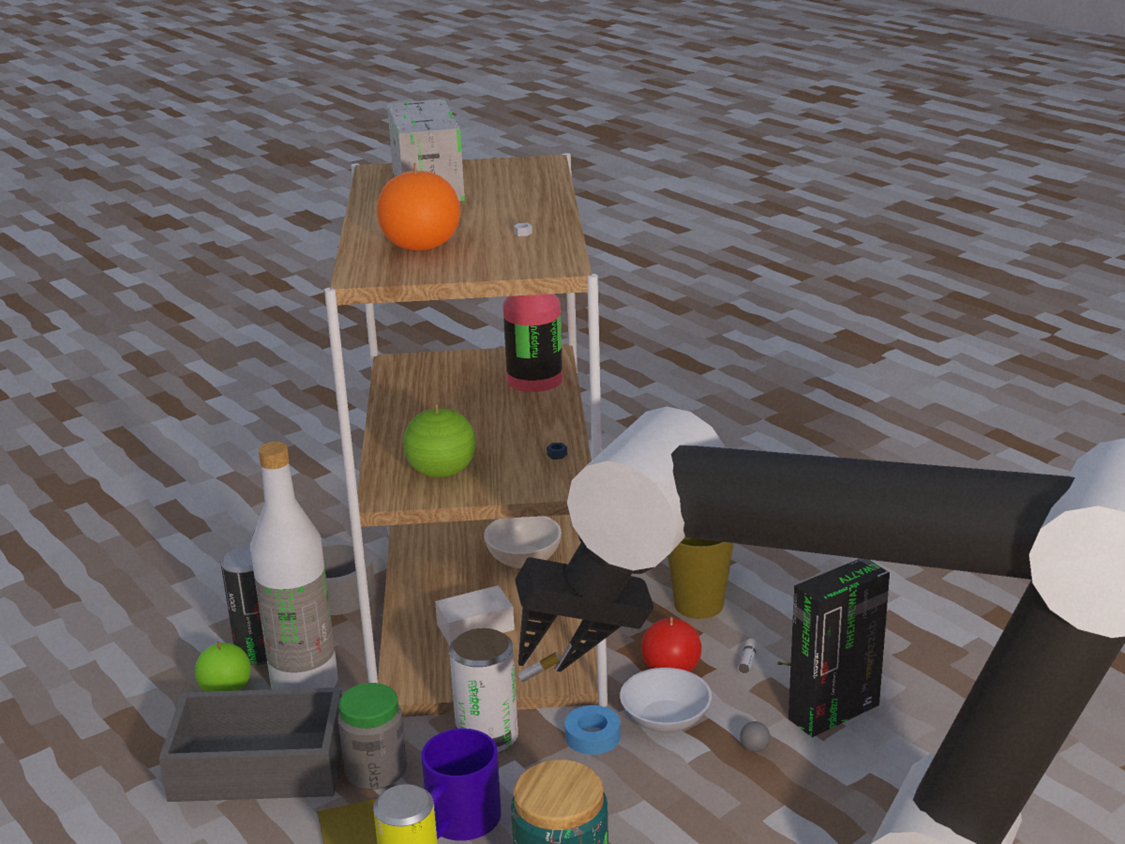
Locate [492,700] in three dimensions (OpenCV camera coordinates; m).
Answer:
(-0.072, 0.288, 1.551)

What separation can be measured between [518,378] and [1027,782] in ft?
2.55

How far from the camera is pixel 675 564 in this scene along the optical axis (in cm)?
176.8

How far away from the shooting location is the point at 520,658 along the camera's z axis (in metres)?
1.45

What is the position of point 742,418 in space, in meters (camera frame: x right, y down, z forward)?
(0.272, -0.005, 2.259)

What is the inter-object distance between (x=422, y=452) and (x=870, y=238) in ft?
5.28

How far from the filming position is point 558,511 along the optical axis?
1542 mm

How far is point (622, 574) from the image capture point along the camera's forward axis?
1.37 m

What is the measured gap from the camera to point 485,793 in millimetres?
1458

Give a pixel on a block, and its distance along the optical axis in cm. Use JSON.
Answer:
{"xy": [474, 612], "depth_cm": 173.6}

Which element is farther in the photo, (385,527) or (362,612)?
(385,527)

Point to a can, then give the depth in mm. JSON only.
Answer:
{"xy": [485, 685], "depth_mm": 1540}

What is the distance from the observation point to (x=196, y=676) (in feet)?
5.49

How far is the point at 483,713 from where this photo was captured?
5.104ft

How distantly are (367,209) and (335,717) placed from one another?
21.28 inches

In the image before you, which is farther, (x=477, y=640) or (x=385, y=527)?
(x=385, y=527)

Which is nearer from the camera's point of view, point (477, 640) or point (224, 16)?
point (477, 640)

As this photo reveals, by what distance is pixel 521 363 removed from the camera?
68.97 inches

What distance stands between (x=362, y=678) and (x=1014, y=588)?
79.5cm
